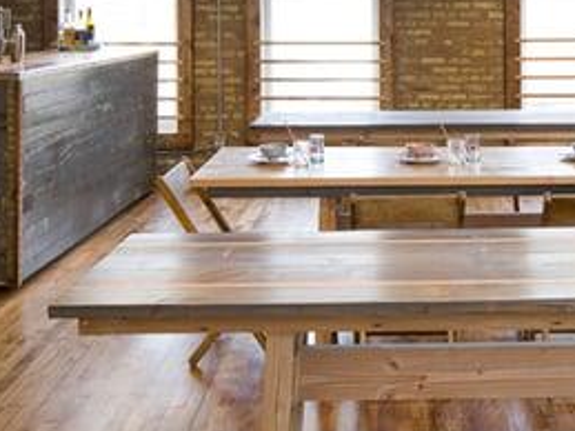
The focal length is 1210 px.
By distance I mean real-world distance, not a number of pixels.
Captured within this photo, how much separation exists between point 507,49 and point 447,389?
26.3 feet

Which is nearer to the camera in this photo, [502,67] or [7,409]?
[7,409]

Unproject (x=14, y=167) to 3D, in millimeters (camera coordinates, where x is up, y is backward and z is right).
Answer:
(246, -6315, -1385)

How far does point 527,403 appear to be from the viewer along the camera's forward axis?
4.41 meters

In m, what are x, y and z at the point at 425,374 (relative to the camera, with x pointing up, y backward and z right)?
(-0.40, -3.06, 0.35)

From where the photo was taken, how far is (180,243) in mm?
3453

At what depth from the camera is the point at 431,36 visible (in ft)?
35.4

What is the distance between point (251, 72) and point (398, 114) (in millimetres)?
3481

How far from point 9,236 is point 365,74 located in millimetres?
5155

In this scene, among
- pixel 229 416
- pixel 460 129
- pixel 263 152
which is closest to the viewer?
pixel 229 416

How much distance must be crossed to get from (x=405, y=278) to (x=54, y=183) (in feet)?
14.5

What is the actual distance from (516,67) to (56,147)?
198 inches

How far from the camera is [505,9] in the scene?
34.9 ft

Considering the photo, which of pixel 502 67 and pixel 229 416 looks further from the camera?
pixel 502 67

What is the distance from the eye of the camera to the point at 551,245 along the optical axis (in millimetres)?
3281

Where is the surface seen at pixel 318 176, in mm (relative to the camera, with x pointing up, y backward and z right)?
(158, -4895, 127)

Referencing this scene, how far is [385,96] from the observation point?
35.5ft

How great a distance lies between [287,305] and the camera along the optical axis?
2.71m

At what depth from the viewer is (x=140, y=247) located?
3426 millimetres

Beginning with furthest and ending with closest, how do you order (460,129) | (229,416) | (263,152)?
(460,129) > (263,152) > (229,416)

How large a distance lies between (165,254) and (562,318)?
1.13m

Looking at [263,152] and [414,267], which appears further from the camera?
[263,152]

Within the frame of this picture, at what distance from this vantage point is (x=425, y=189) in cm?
493
